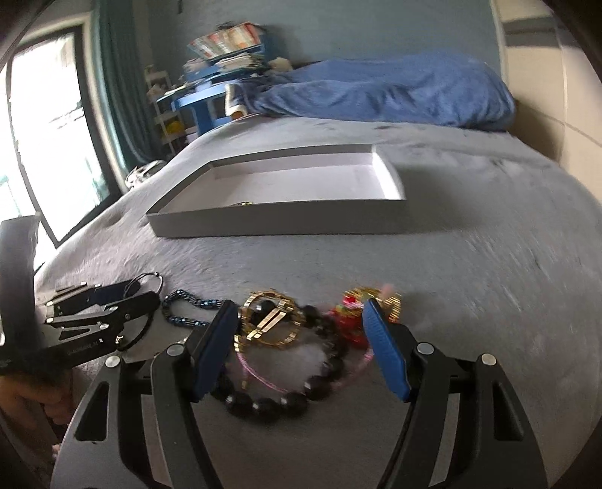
Which is nearest the camera out of point x=398, y=161 and point x=269, y=81? Return JSON.
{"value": "point x=398, y=161"}
Given point x=204, y=115 and point x=274, y=262, return the one closer to the camera. Return JSON.
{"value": "point x=274, y=262"}
Point x=220, y=426 — depth? [meters] Return JSON.
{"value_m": 0.091}
Say the depth of point x=385, y=146. [meters] Return JSON.
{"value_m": 0.447}
depth from camera for point x=456, y=226
[meters] Return JSON.
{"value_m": 0.199}
Find the real distance, not the image one, between point x=274, y=262 and point x=398, y=161. [meters] Return JSON.
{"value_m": 0.306}
